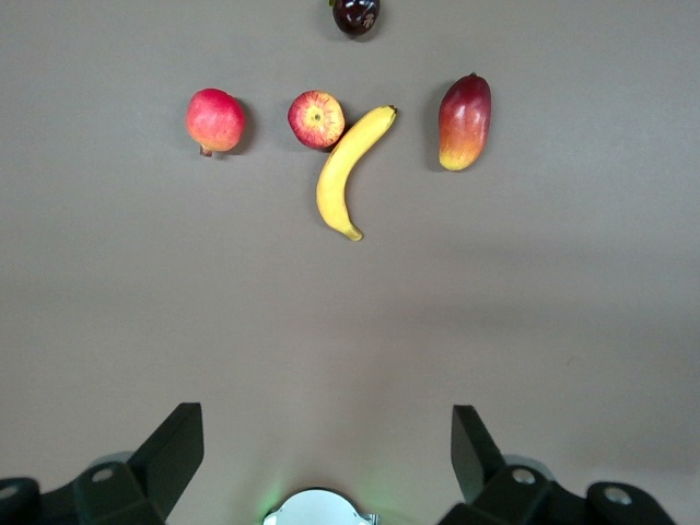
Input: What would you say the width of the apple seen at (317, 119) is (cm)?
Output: 7.2
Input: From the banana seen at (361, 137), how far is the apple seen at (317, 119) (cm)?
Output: 6.4
